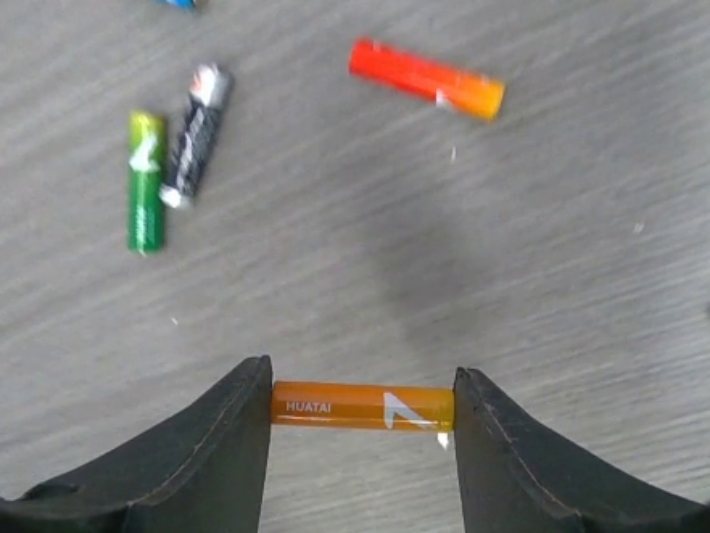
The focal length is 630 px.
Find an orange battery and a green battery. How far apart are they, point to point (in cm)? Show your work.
Orange battery: pixel (474, 94), depth ~ 16.1 cm
Green battery: pixel (148, 131), depth ~ 19.0 cm
Gap in the image plane ~ 9.4 cm
Depth gap = 19.0 - 16.1 = 2.9 cm
Distance = sqrt(gap in the image plane**2 + depth gap**2) = sqrt(9.4**2 + 2.9**2) = 9.8 cm
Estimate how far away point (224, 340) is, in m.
0.206
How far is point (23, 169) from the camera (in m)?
0.216
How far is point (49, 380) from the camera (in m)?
0.229
